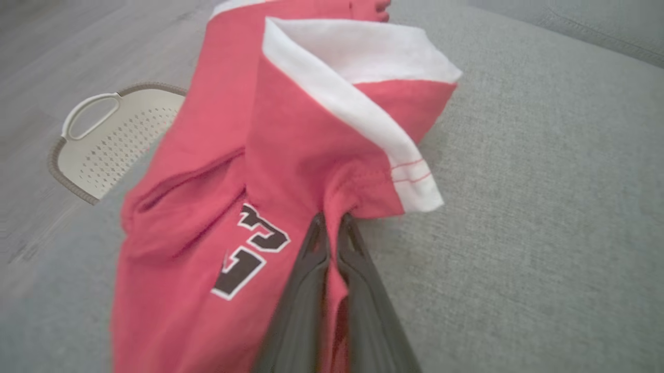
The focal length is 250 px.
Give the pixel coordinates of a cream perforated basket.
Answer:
(104, 144)

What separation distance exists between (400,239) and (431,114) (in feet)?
0.18

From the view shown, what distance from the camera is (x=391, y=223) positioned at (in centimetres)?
10.8

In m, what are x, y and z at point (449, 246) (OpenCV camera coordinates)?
(0.048, 0.020, 0.103)

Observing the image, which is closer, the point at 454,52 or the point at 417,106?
the point at 417,106

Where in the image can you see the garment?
(270, 171)

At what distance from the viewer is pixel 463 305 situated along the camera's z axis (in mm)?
92

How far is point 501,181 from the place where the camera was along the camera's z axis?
11.7 centimetres

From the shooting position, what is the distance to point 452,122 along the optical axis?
13.6cm

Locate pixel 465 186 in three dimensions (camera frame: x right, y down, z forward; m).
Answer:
(0.061, -0.005, 0.116)

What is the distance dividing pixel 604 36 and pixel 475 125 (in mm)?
377

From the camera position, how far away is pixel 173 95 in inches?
17.67

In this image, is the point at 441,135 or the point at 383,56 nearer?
the point at 383,56

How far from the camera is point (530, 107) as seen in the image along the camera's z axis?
14.3 cm

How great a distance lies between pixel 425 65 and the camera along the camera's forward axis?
10.8 centimetres

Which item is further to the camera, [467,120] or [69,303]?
[467,120]

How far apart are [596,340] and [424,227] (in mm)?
73

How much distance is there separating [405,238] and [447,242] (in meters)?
0.02

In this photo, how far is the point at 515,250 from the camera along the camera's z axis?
102mm
